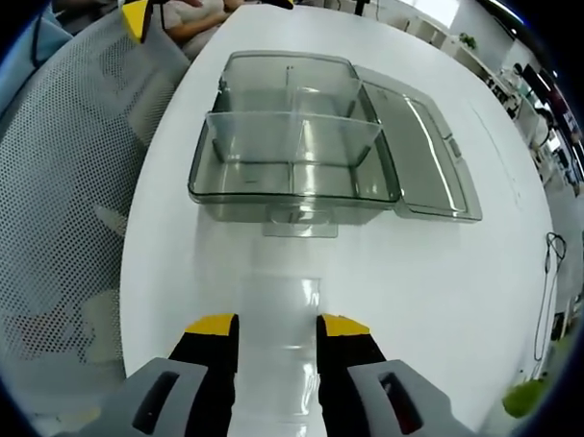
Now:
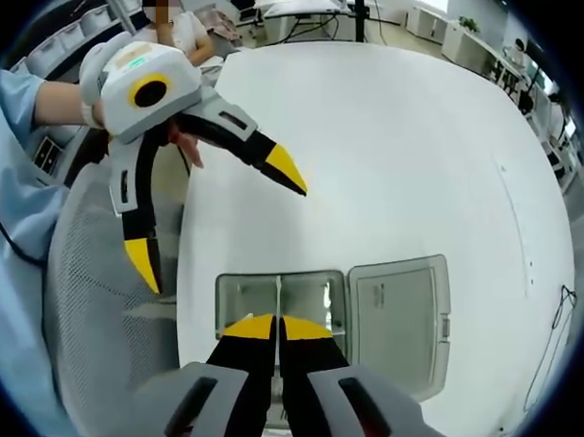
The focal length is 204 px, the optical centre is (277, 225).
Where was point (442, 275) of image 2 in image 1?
[432, 108]
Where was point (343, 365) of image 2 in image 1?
on the gripper
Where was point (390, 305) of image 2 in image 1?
[394, 106]
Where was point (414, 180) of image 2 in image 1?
[395, 73]
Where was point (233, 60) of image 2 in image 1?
[245, 8]
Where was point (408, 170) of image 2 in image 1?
[390, 68]
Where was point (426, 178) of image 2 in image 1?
[405, 76]
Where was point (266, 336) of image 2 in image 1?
on the gripper
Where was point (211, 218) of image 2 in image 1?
[219, 63]
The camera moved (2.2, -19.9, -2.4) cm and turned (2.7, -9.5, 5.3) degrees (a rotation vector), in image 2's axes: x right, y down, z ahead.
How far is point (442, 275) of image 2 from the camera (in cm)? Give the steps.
Match in image 1: (432, 108)
Lens distortion: too large to triangulate
Depth ≈ 15.5 cm
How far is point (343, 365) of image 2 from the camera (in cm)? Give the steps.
Match in image 1: it moves with the camera, so can't triangulate
Depth ≈ 5.8 cm
